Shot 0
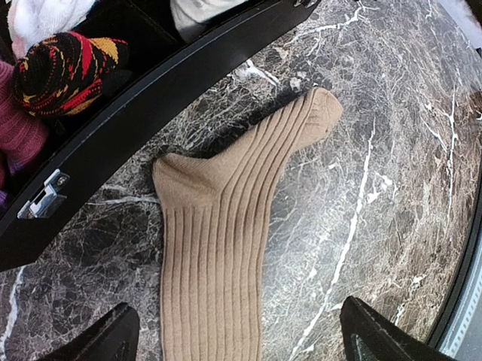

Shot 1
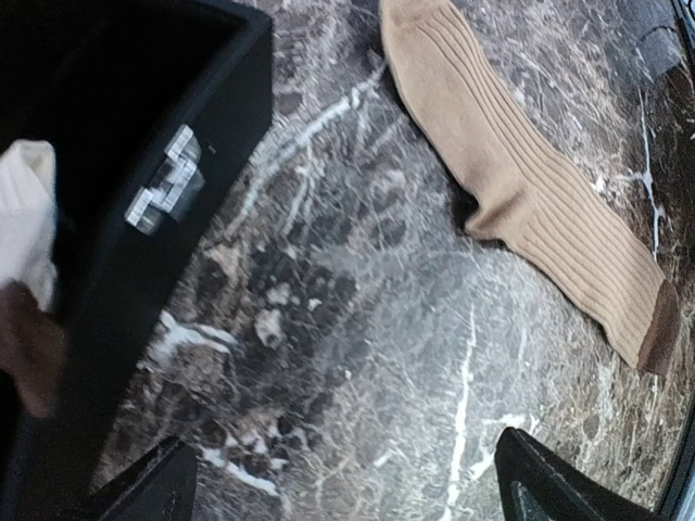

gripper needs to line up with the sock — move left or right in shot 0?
Left.
